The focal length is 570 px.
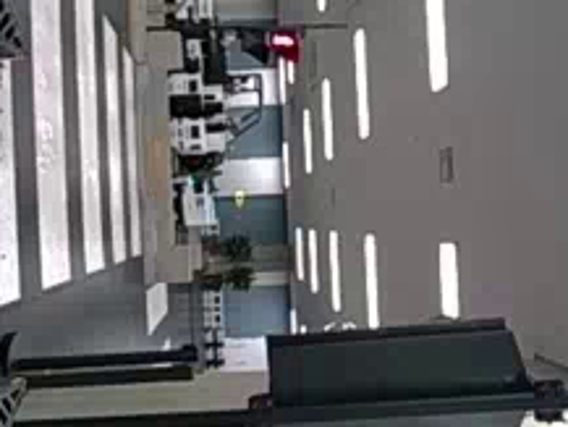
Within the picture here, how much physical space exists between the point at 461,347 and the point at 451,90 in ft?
9.493

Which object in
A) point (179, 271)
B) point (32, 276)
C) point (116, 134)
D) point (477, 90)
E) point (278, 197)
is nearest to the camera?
point (32, 276)

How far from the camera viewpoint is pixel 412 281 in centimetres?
526.7

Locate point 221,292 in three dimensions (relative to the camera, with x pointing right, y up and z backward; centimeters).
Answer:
(-152.5, -187.8, -1345.7)

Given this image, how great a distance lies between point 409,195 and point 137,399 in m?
3.476

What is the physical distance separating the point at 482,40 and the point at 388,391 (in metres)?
2.758

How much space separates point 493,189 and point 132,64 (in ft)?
14.060

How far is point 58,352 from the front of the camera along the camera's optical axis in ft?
10.596

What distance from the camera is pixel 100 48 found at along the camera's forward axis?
15.535 feet

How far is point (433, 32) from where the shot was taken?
4.444 m

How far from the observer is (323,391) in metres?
1.579

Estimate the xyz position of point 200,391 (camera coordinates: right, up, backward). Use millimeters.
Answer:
(-363, -765, -2402)

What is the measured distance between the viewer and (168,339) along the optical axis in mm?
8018

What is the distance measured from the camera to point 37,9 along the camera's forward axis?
3.167 meters

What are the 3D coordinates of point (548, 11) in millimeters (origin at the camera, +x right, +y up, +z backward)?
(1303, 1003, -2937)

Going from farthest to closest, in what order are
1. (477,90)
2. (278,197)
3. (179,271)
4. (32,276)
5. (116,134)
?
(278,197) → (179,271) → (116,134) → (477,90) → (32,276)

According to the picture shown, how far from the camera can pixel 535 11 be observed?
305.7cm

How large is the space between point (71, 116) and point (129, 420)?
110.30 inches

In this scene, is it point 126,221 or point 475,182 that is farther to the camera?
point 126,221

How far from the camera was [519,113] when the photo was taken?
128.40 inches

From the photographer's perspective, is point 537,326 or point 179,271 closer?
point 537,326

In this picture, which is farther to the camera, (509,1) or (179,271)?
(179,271)

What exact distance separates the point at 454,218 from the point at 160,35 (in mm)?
4140
